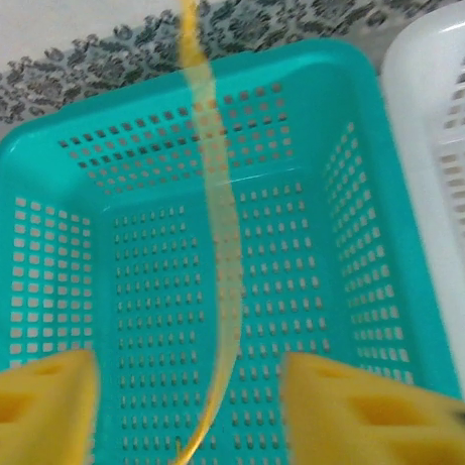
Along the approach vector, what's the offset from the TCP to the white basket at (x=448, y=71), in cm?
18.0 centimeters
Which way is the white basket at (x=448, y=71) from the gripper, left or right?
right
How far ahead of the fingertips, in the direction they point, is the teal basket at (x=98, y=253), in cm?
23.7 centimeters
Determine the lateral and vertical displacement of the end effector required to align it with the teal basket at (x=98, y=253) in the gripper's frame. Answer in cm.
8.0 centimeters to the left, 10.5 centimeters down
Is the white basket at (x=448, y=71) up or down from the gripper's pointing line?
up
